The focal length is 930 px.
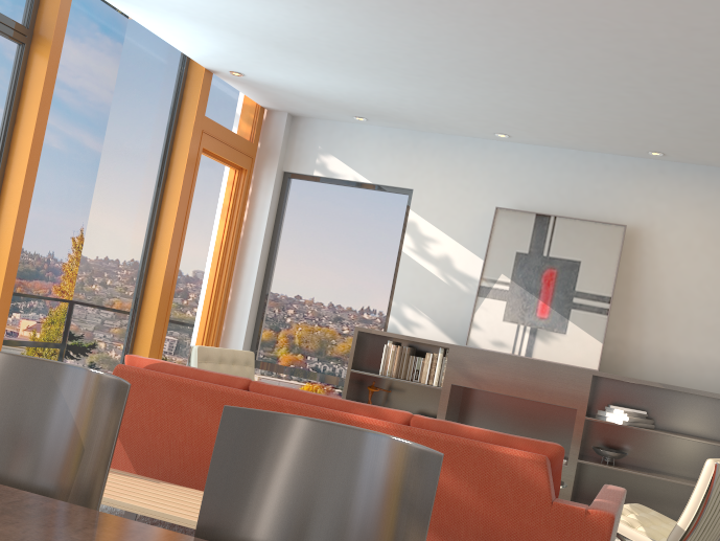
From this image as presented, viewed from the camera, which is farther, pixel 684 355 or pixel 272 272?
pixel 272 272

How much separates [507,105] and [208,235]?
320 cm

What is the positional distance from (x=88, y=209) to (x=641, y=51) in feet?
14.1

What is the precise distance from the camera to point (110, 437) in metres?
2.01

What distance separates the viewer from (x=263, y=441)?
1.94 m

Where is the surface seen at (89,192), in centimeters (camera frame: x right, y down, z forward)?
(-210, -61, 734)

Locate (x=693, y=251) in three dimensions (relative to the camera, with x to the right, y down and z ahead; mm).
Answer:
(2972, -169, 8136)

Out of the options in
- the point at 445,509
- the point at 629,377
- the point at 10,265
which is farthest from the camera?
the point at 629,377

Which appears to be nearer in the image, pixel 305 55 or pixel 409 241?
pixel 305 55

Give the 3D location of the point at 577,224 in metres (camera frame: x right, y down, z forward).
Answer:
(1.98, -0.42, 8.35)

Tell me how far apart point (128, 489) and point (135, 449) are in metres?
0.52

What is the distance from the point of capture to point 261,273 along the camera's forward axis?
31.0 feet

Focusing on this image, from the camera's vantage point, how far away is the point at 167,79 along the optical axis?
26.6 feet

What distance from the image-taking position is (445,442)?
12.3ft

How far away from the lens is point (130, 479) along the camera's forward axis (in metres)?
3.98

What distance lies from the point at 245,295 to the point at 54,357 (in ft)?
8.04

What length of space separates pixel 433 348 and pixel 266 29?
11.1 ft

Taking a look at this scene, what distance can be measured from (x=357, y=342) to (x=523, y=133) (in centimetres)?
241

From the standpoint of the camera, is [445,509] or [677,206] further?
[677,206]

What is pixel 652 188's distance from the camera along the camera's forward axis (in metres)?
8.31

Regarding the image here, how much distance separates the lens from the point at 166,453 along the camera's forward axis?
4.23 metres

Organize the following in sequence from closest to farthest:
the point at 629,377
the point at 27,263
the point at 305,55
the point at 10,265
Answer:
the point at 10,265
the point at 27,263
the point at 305,55
the point at 629,377

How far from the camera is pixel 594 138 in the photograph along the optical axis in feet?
26.3
